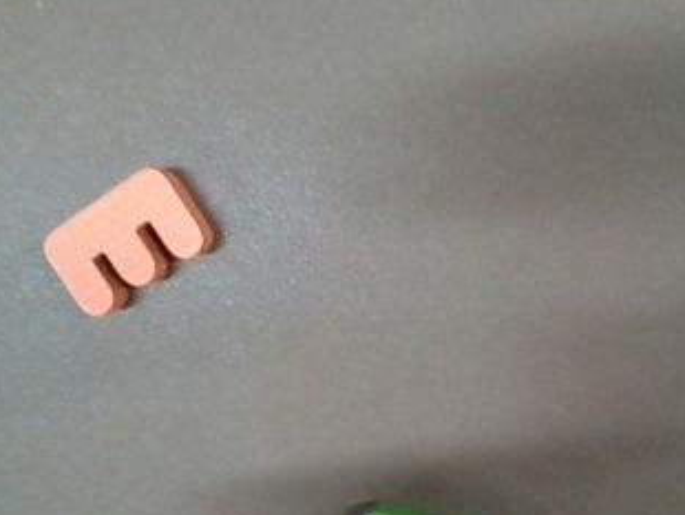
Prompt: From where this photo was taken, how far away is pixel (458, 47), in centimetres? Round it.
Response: ~18cm

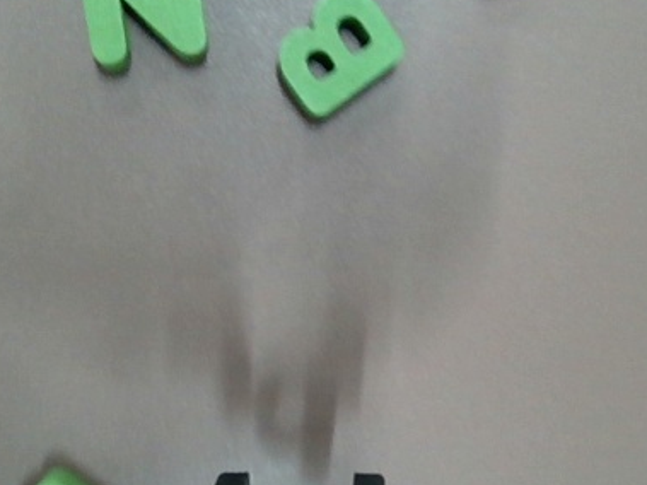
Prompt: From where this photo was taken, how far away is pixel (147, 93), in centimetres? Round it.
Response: ~18cm

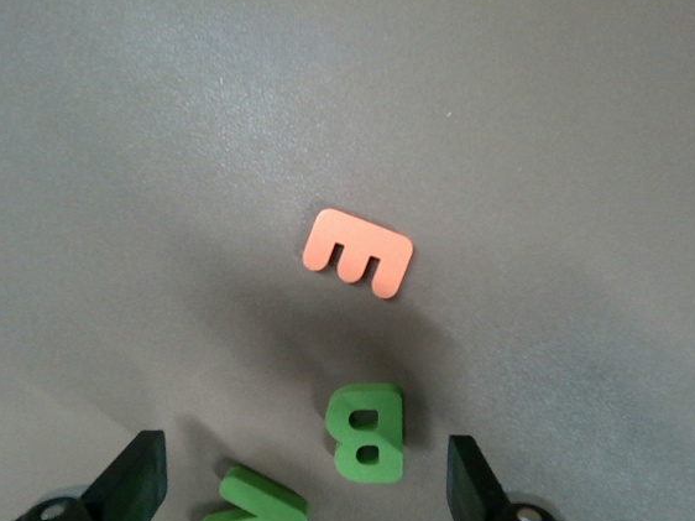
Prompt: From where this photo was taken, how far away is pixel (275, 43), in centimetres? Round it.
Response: ~15cm

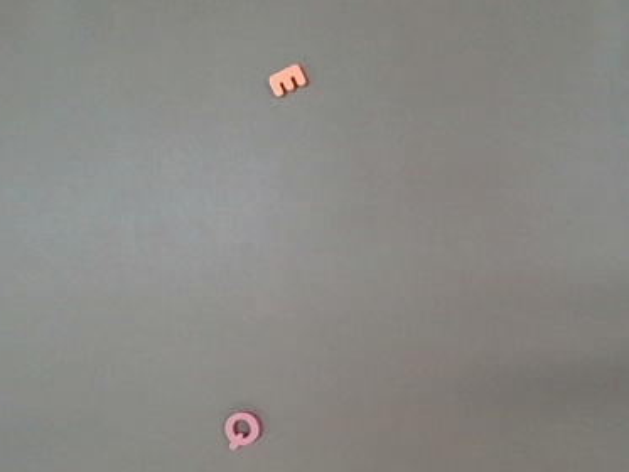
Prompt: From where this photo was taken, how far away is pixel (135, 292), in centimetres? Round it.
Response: ~65cm

